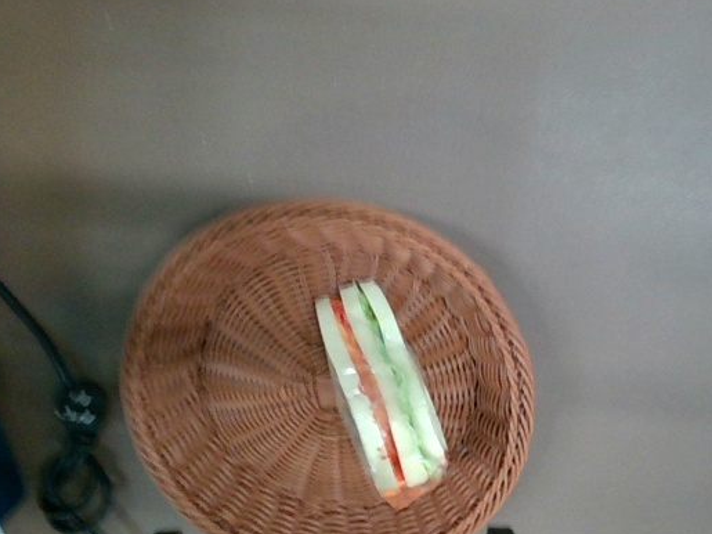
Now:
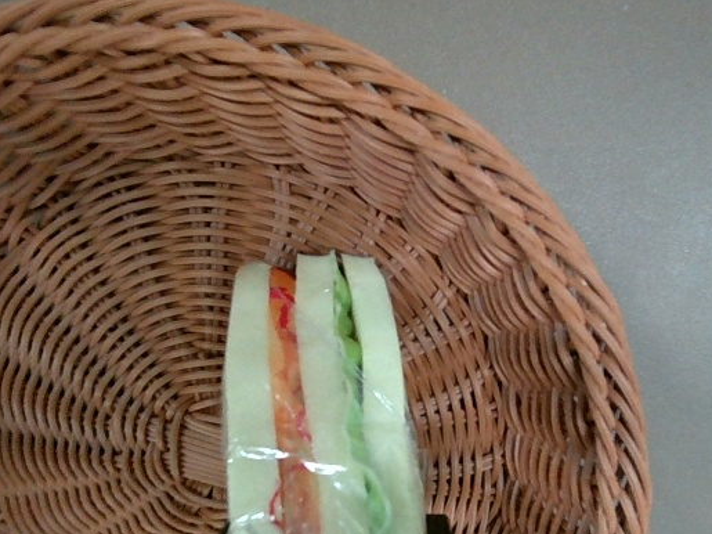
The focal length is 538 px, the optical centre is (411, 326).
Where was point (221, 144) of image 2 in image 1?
[297, 249]
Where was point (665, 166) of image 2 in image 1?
[502, 194]
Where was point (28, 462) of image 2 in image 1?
[245, 422]
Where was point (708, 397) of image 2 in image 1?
[564, 297]
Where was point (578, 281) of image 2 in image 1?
[465, 268]
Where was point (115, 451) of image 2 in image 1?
[285, 404]
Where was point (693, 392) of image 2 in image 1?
[555, 296]
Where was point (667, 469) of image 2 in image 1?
[556, 339]
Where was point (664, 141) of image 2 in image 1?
[498, 183]
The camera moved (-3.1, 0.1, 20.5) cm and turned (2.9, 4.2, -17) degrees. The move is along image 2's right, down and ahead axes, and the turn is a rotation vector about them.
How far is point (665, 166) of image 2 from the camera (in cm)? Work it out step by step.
Same point in image 1: (502, 194)
Lens distortion: small
Corrected for the turn = (502, 194) rotated by (-2.9, -4.2, 17) degrees = (492, 249)
Parallax in x = 492 − 665 = -173 px
Pixels from centre = 492 − 411 = 81 px
Depth = (focal length × move right − pixels from centre × move ahead) ÷ parallax = (538 × (-3.1) − 81 × 20.5) ÷ (-173) = (-1667.8 − 1660.5) ÷ (-173) = -3328.3 ÷ (-173) = 19.2 cm
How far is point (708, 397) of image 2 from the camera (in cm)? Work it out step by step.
Same point in image 1: (564, 297)
Lens distortion: small
Corrected for the turn = (564, 297) rotated by (-2.9, -4.2, 17) degrees = (521, 364)
Parallax in x = 521 − 708 = -187 px
Pixels from centre = 521 − 411 = 110 px
Depth = (focal length × move right − pixels from centre × move ahead) ÷ parallax = (538 × (-3.1) − 110 × 20.5) ÷ (-187) = (-1667.8 − 2255) ÷ (-187) = -3922.8 ÷ (-187) = 21.0 cm
